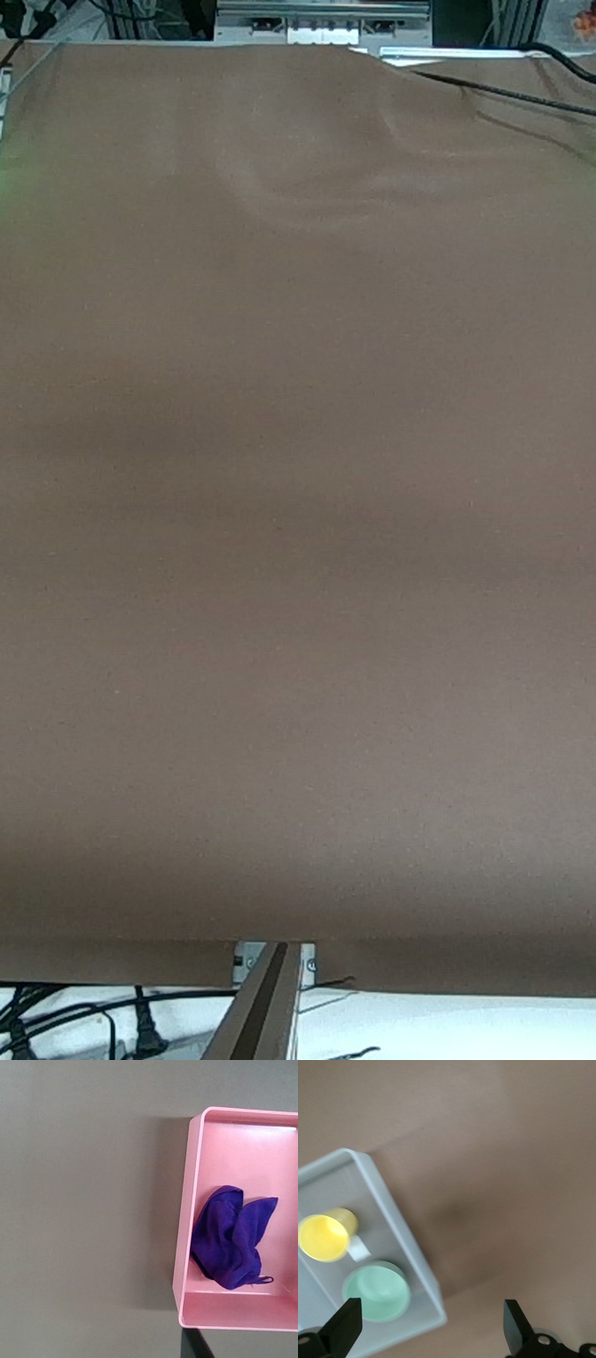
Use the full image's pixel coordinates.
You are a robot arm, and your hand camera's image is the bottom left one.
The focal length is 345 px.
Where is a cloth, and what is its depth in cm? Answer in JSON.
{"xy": [229, 1237], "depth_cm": 54.0}
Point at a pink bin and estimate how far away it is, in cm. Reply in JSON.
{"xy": [184, 1218], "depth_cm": 52.8}
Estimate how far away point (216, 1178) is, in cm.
56.2
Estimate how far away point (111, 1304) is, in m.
0.614
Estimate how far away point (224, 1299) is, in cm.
59.1
